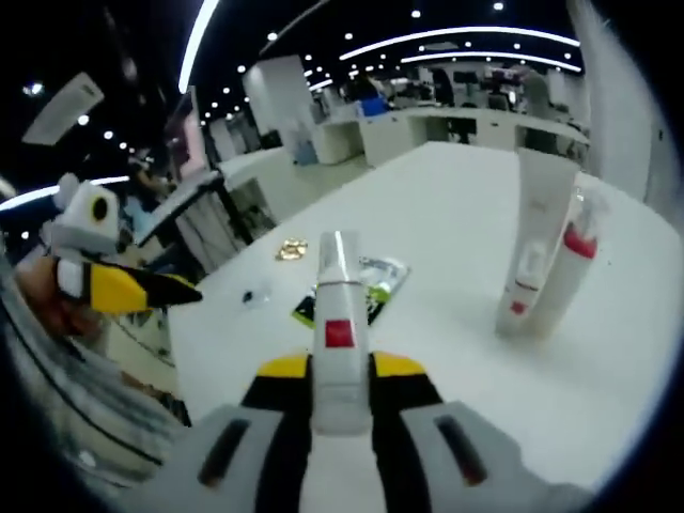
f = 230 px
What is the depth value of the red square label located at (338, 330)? Around 108 mm.
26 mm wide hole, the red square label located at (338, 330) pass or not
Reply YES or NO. YES.
